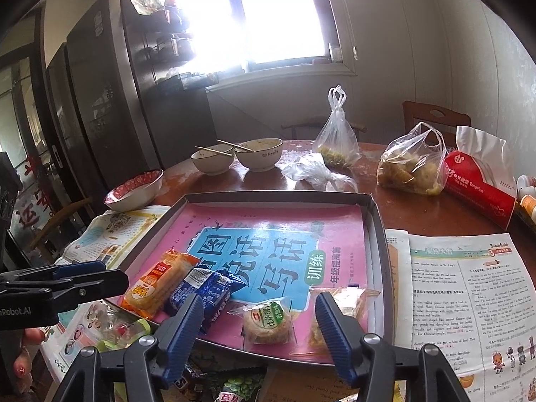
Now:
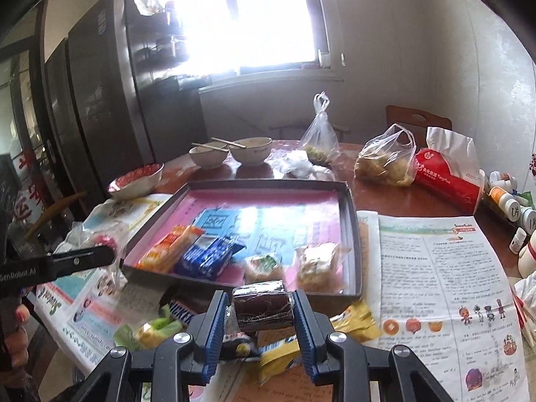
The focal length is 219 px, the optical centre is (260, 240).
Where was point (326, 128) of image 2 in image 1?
[344, 126]
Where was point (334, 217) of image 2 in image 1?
[357, 241]
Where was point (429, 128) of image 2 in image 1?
[458, 127]
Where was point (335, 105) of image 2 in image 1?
[350, 101]
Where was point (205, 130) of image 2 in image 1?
[213, 130]
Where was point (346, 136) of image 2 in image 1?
[362, 135]
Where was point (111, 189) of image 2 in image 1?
[108, 201]
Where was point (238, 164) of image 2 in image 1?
[246, 169]
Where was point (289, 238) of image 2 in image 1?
[302, 271]
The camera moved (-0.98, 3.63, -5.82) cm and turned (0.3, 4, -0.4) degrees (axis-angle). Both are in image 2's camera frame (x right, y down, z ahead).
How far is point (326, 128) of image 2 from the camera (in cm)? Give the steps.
Same point in image 1: (344, 126)
Lens distortion: too large to triangulate
Depth ≈ 46.8 cm
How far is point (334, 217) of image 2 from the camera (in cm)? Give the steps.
Same point in image 1: (357, 241)
Lens distortion: too large to triangulate
Depth ≈ 30.4 cm
